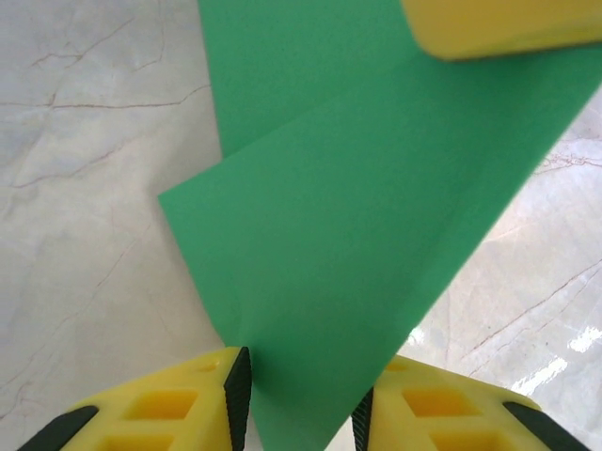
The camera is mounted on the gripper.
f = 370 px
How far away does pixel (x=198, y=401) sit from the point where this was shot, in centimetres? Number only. 6
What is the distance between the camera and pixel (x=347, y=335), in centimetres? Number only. 8
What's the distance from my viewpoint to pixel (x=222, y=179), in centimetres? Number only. 10
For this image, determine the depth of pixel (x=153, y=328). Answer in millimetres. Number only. 97
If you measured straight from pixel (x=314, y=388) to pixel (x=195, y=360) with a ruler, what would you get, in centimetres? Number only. 3
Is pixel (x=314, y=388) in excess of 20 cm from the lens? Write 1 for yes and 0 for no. 0
